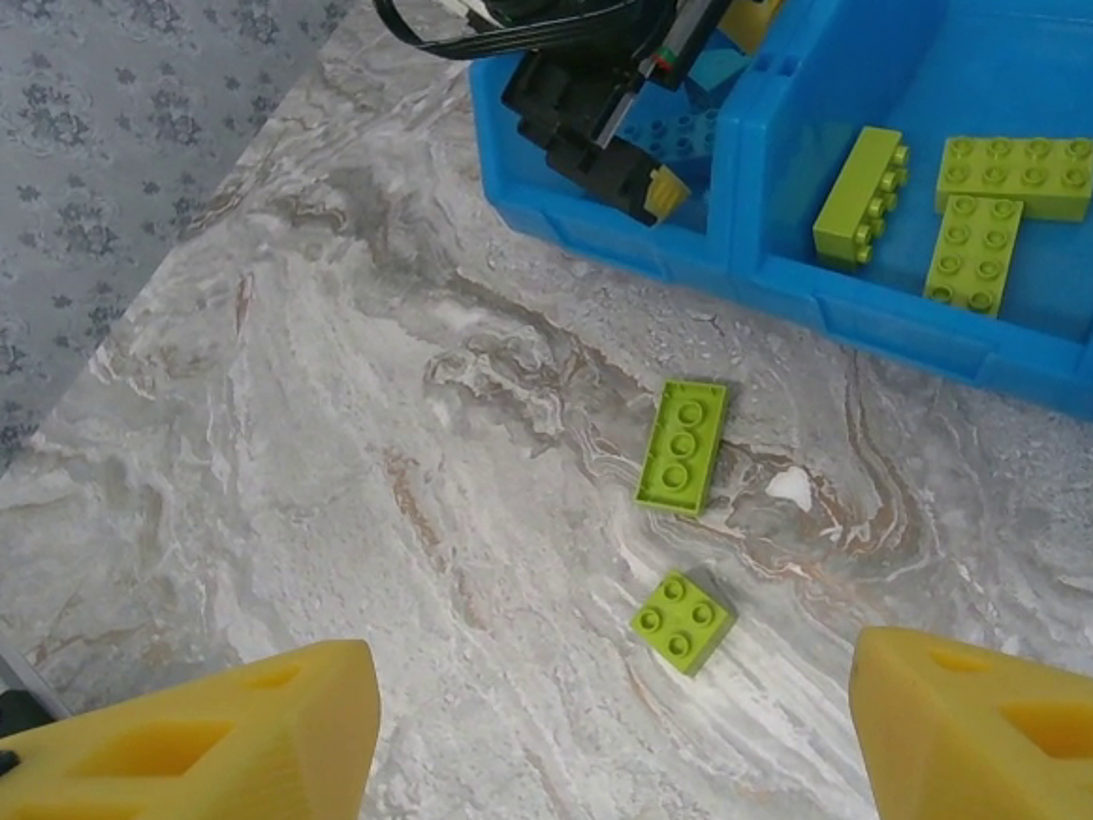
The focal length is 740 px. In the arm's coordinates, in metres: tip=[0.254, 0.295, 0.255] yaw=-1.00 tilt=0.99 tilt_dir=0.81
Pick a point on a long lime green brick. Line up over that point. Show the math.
Long lime green brick: at (683, 444)
Where the gripper would land: (822, 747)
Offset right in the picture ≈ -0.042 m
Offset up in the picture ≈ 0.132 m
Picture right, in the arm's axes = (cos(yaw), sin(yaw)) = (cos(-1.00), sin(-1.00)) = (0.540, -0.841)
Picture up, in the arm's axes = (-sin(yaw), cos(yaw)) = (0.841, 0.540)
Move = offset right · picture right + offset up · picture up = -0.042 · (0.540, -0.841) + 0.132 · (0.841, 0.540) = (0.088, 0.107) m
New position = tip + move = (0.254, 0.295) + (0.088, 0.107) = (0.342, 0.402) m
Length of the move = √(0.088² + 0.107²) = 0.139 m
Lined up to begin with (within 0.02 m)? 0.139 ≥ 0.02, so no
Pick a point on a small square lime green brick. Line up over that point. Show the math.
Small square lime green brick: at (683, 619)
Where the gripper would land: (822, 747)
Offset right in the picture ≈ -0.047 m
Offset up in the picture ≈ 0.051 m
Picture right, in the arm's axes = (cos(yaw), sin(yaw)) = (cos(-1.00), sin(-1.00)) = (0.540, -0.841)
Picture up, in the arm's axes = (-sin(yaw), cos(yaw)) = (0.841, 0.540)
Move = offset right · picture right + offset up · picture up = -0.047 · (0.540, -0.841) + 0.051 · (0.841, 0.540) = (0.018, 0.067) m
New position = tip + move = (0.254, 0.295) + (0.018, 0.067) = (0.272, 0.362) m
Length of the move = √(0.018² + 0.067²) = 0.069 m
Lined up to begin with (within 0.02 m)? 0.069 ≥ 0.02, so no
